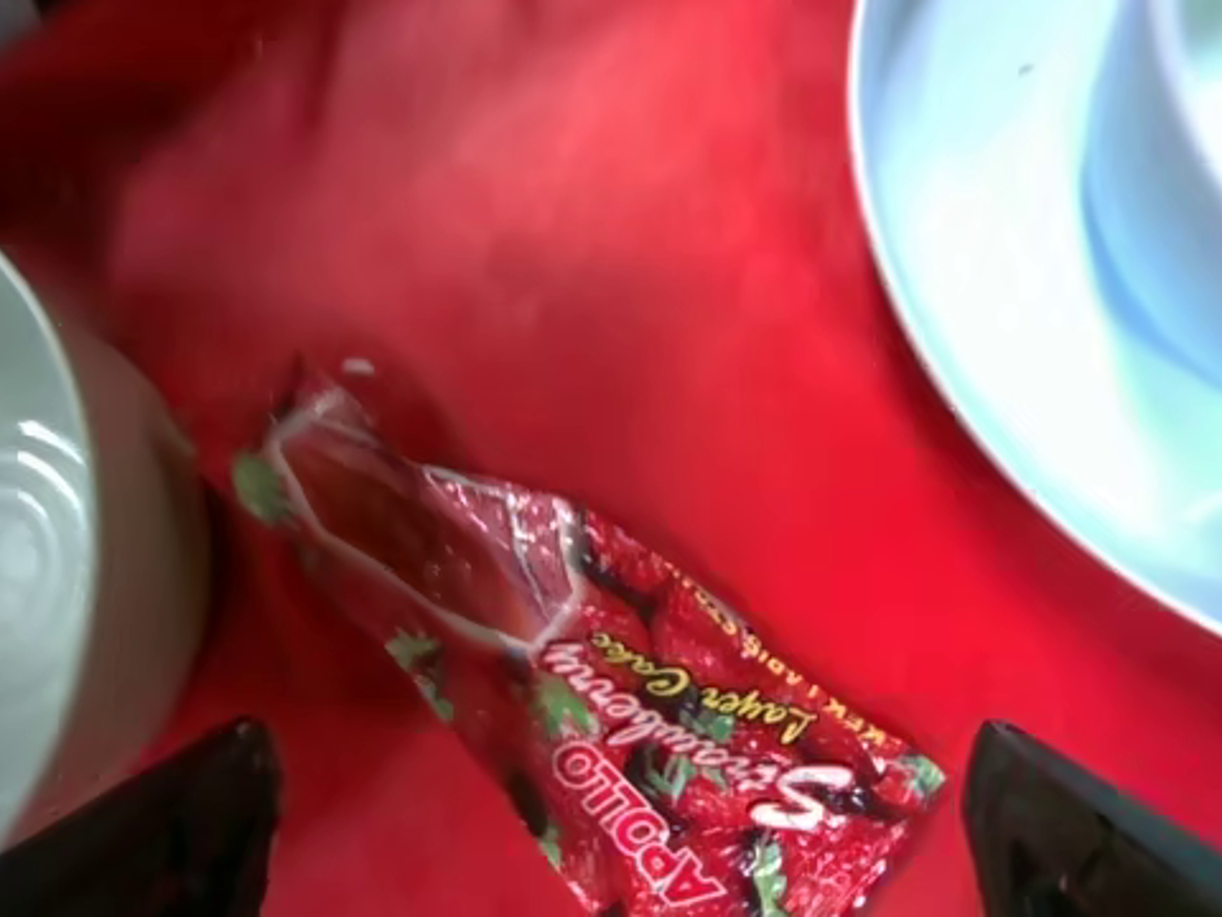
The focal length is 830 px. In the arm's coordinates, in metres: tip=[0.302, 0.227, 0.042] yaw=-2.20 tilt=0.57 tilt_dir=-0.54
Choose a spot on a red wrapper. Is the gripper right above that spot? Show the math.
Red wrapper: at (716, 798)
Going straight down, the gripper lands at: (637, 697)
Gap right in the image ≈ 0.013 m
Gap up in the image ≈ -0.016 m
Image right, in the arm's axes = (cos(yaw), sin(yaw)) = (cos(-2.20), sin(-2.20)) = (-0.589, -0.808)
Image up, in the arm's axes = (-sin(yaw), cos(yaw)) = (0.808, -0.589)
Move = gap right * image right + gap up * image up = 0.013 * (-0.589, -0.808) + (-0.016) * (0.808, -0.589) = (-0.021, -0.001) m
Goal = tip + move = (0.302, 0.227) + (-0.021, -0.001) = (0.281, 0.226) m
Distance to move = sqrt((-0.021)^2 + (-0.001)^2) = 0.021 m
Lined up (within 0.02 m)? 0.021 >= 0.02, so no
